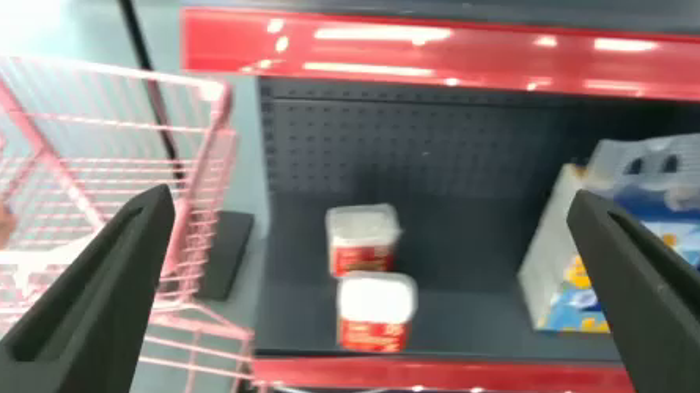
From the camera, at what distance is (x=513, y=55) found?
0.348 m

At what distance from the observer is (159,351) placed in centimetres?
117.4

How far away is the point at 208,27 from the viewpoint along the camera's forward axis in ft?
1.142

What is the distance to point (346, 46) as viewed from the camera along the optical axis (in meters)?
0.347

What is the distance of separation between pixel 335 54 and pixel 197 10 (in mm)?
96

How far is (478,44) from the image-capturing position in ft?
1.135

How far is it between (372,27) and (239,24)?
0.087 metres

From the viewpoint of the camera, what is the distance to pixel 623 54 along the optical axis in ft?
1.135

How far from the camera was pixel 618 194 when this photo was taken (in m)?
0.563

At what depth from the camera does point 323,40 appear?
0.347 metres

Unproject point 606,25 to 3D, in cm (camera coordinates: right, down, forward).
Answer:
(16.6, -11.0, 34.6)

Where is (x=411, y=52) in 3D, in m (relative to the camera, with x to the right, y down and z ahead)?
(0.040, -0.094, 0.348)
